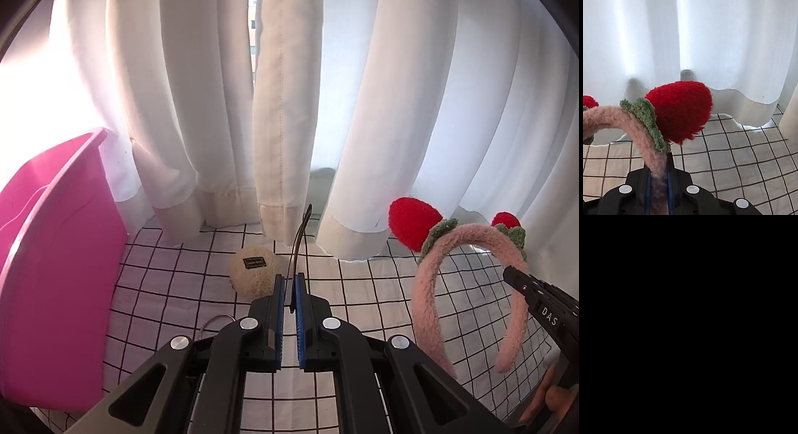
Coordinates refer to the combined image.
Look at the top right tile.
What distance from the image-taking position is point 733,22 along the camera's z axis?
0.727ft

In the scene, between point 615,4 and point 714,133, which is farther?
point 714,133

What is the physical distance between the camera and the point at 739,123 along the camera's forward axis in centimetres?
33.7

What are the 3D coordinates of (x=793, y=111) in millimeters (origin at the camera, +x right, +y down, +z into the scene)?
(219, 3, 287)

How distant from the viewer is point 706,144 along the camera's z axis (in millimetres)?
304

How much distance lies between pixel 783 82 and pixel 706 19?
17.0 cm

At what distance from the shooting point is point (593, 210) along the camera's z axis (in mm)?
55

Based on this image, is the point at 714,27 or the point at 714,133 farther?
the point at 714,133

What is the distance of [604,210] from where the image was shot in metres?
0.052

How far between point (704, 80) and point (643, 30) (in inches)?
6.00

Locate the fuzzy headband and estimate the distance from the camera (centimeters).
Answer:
(595,123), 9.8 centimeters

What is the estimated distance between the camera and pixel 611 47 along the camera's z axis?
222 millimetres

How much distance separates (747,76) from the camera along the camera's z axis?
0.278m

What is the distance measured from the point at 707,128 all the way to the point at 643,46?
0.204 meters

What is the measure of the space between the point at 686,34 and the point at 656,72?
0.084m

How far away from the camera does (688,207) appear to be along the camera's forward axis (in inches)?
2.68

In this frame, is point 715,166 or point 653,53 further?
point 715,166

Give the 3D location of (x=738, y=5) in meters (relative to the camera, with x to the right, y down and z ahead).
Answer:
(0.080, -0.153, 0.198)
